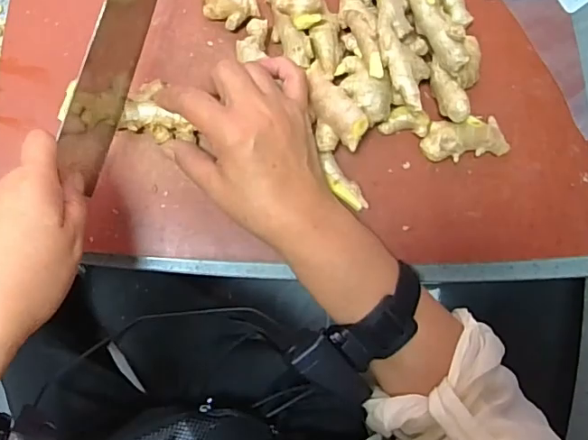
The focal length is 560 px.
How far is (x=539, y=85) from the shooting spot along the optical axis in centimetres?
45.4

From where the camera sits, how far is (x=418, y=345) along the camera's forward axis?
0.379 meters

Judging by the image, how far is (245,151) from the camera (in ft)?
1.163

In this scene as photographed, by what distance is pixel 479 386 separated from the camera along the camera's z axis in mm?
357

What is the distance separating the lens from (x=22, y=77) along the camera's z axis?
1.359ft

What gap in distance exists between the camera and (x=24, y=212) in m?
0.271

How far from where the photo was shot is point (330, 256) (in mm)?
371

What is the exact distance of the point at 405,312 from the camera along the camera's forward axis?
376 mm
